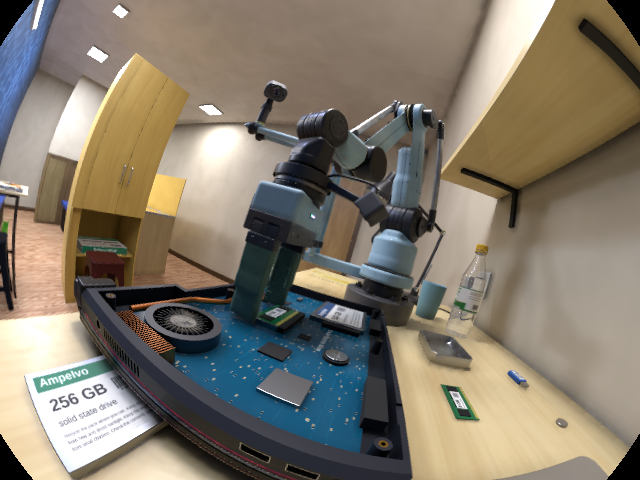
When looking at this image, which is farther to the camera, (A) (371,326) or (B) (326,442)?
(A) (371,326)

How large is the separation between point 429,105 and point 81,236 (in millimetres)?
3341

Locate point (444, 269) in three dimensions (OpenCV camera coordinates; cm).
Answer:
(64.7, 15.3, 104.2)

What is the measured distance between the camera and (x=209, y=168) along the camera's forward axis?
3321 millimetres

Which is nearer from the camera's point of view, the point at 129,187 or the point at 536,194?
the point at 536,194

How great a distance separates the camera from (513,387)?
0.18 metres

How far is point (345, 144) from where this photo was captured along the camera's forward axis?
25.6 centimetres

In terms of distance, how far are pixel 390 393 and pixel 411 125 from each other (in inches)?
19.53

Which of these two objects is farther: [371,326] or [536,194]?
[536,194]

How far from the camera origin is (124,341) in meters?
0.08

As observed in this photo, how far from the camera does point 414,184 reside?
43.4 cm

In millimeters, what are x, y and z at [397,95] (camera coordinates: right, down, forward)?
(731, -1363, 1737)

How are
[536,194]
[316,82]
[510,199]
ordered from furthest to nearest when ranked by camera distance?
[316,82], [510,199], [536,194]

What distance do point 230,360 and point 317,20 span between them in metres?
1.91

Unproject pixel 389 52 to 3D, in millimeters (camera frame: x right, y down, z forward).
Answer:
(526, -1420, 1233)

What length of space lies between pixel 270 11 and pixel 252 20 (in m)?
0.20

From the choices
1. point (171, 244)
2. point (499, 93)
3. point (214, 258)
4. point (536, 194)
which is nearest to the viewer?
point (499, 93)

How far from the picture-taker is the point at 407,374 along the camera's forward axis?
22.1cm

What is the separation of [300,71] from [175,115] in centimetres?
123.2

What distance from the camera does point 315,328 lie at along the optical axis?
0.24 meters

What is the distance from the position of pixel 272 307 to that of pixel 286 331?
0.185ft

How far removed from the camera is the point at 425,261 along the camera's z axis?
151.0 cm

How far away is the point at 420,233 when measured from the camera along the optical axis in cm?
44.8
